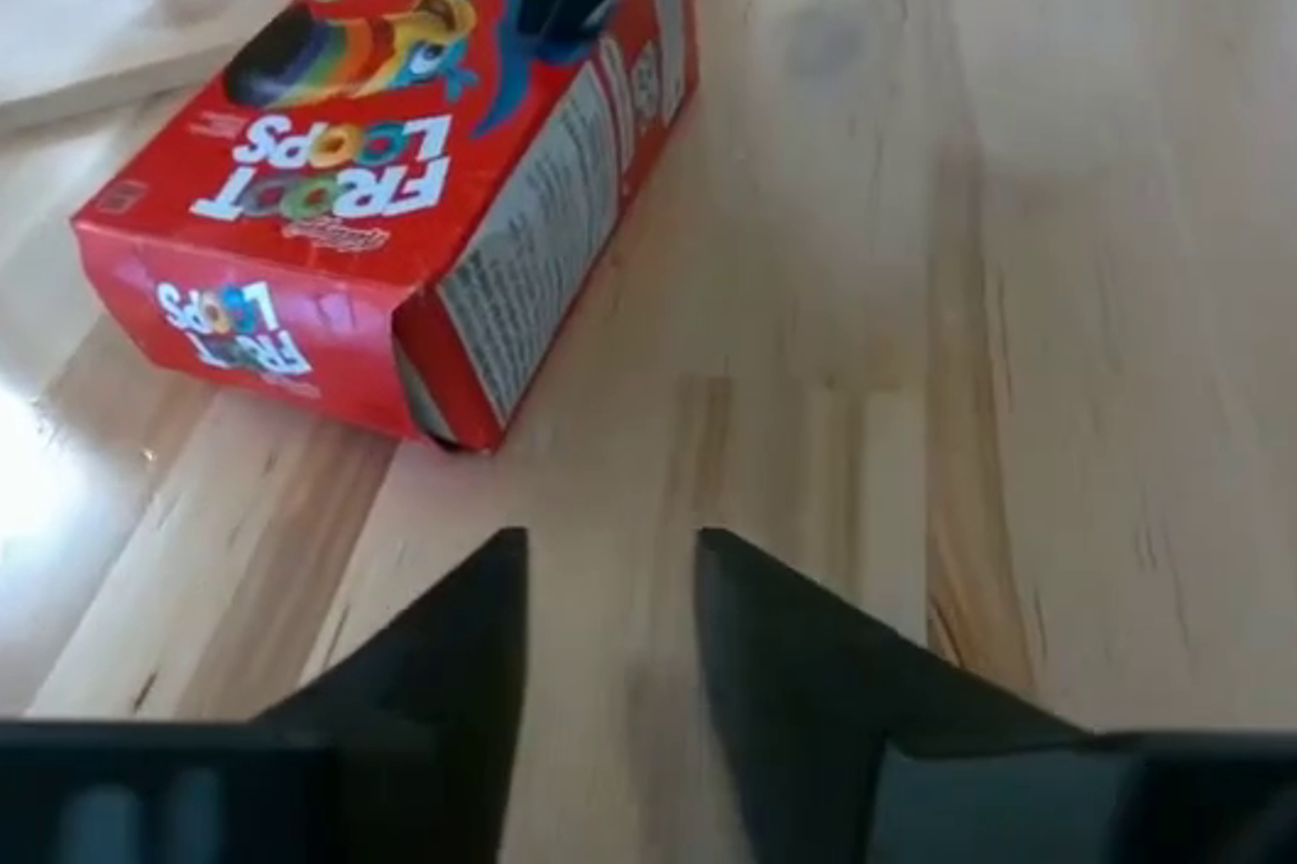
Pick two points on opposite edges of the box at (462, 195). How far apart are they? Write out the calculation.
Physical size ≈ 8.0 cm
Edges: (228, 66), (591, 267)
Size in the image = √((591 - 228)² + (267 - 66)²) = 415 px
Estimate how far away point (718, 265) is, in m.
0.154
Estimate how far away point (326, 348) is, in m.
0.121
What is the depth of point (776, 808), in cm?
7.9
